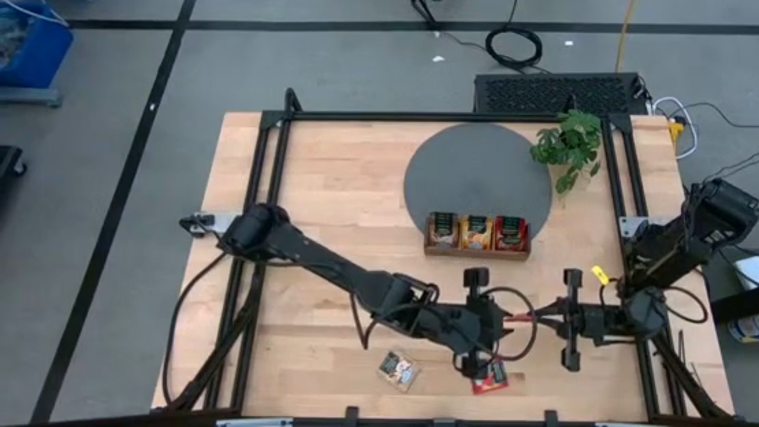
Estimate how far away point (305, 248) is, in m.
0.647
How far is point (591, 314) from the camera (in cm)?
72.5
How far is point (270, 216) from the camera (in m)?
0.699
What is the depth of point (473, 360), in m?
0.699
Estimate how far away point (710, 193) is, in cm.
67.5
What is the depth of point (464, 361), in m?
0.720
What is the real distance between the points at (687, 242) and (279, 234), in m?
0.626
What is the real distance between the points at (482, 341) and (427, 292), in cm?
14.1
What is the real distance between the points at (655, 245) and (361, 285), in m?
0.603
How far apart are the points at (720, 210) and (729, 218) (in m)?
0.019
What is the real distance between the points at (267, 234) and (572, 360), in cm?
55.5
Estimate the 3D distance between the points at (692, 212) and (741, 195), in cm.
7.2
